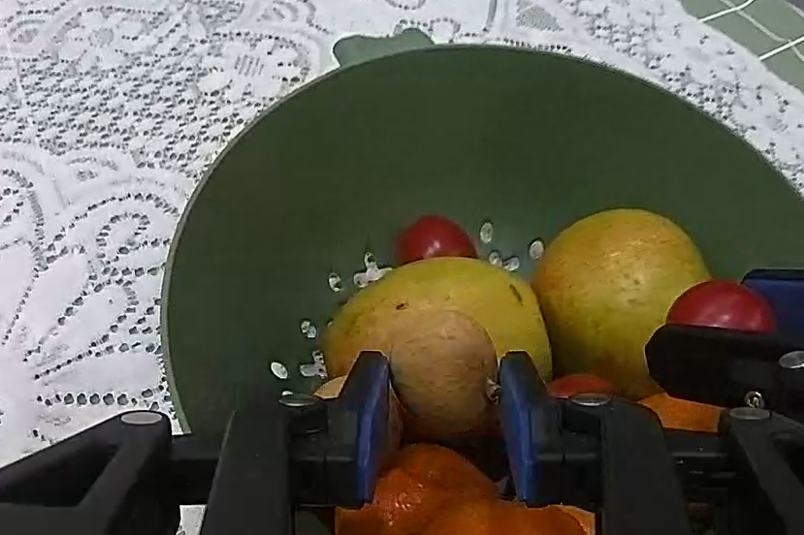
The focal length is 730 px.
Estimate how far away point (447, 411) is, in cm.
15.5
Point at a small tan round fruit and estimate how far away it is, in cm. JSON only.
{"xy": [439, 358], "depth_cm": 15.4}
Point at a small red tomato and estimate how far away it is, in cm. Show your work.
Position in the image: (434, 236)
Edge pixels: (396, 240), (468, 235)
Apparent size = √((468 - 396)² + (240 - 235)²) = 72 px
True size ≈ 2.6 cm
Distance = focal length × true size / apparent size = 730 × 2.6 / 72 = 26.4 cm
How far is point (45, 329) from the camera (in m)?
0.237
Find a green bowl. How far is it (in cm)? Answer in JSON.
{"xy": [515, 143], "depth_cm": 26.5}
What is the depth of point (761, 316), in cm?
16.5
